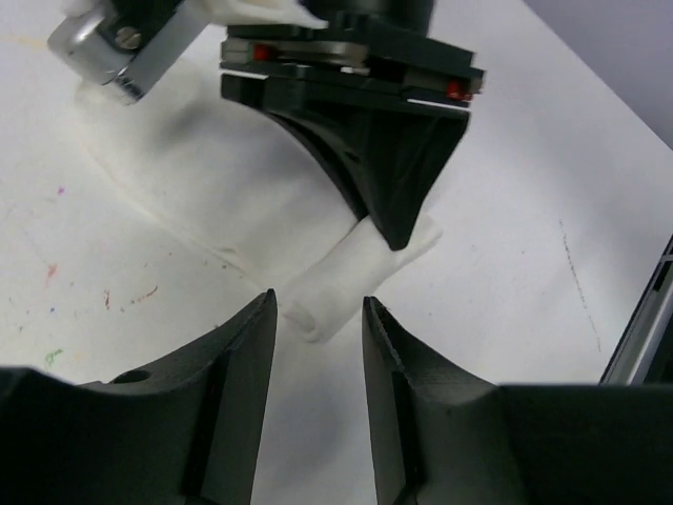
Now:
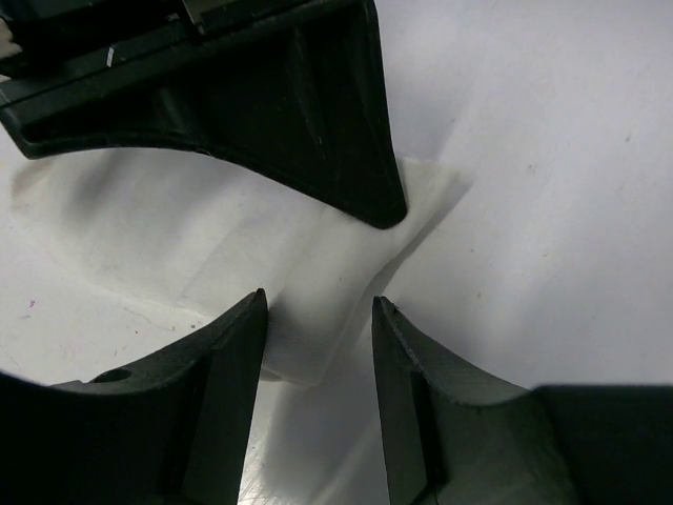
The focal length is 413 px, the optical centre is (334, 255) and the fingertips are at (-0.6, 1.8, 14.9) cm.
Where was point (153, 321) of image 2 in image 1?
[188, 250]
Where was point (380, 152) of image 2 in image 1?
[415, 201]
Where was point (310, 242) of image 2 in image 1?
[344, 241]
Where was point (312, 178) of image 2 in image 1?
[376, 200]
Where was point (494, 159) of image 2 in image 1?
[456, 232]
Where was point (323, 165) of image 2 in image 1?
[389, 195]
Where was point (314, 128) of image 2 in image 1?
[400, 171]
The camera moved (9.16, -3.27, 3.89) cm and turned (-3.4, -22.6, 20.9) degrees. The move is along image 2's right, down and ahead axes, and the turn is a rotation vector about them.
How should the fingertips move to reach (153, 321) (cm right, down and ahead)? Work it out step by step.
Match in image 1: (188, 250)
Lens distortion: small
Without the rotation = (188, 250) rotated by (3.4, 22.6, -20.9) degrees = (356, 247)
Disparity in x = 356 - 153 = 203 px
Pixels from centre = 356 - 334 = 22 px
Depth = (focal length * move right - pixels from centre * move ahead) / disparity = (413 * 9.16 - 22 * 3.89) / 203 = (3783.08 - 85.58) / 203 = 3697.5 / 203 = 18.2 cm
Right of the camera = (x - centre x) * depth / focal length = (153 - 334) * 18.2 / 413 = -8.0 cm
Down from the camera = (y - centre y) * depth / focal length = (321 - 255) * 18.2 / 413 = 2.9 cm
From the fingertips = (right, down, depth) - fingertips = (-8.0, 2.9, 18.2) - (-0.6, 1.8, 14.9) = (-7.4, 1.1, 3.3) cm
Is that point where the fingertips would close? no
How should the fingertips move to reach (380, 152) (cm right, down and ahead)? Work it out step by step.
Match in image 1: (415, 201)
Lens distortion: small
Without the rotation = (415, 201) rotated by (3.4, 22.6, -20.9) degrees = (571, 102)
Disparity in x = 571 - 380 = 191 px
Pixels from centre = 571 - 334 = 237 px
Depth = (focal length * move right - pixels from centre * move ahead) / disparity = (413 * 9.16 - 237 * 3.89) / 191 = (3783.08 - 921.93) / 191 = 2861.15 / 191 = 15.0 cm
Right of the camera = (x - centre x) * depth / focal length = (380 - 334) * 15.0 / 413 = 1.7 cm
Down from the camera = (y - centre y) * depth / focal length = (152 - 255) * 15.0 / 413 = -3.7 cm
From the fingertips = (right, down, depth) - fingertips = (1.7, -3.7, 15.0) - (-0.6, 1.8, 14.9) = (2.3, -5.5, 0.1) cm
Is that point where the fingertips would close? no
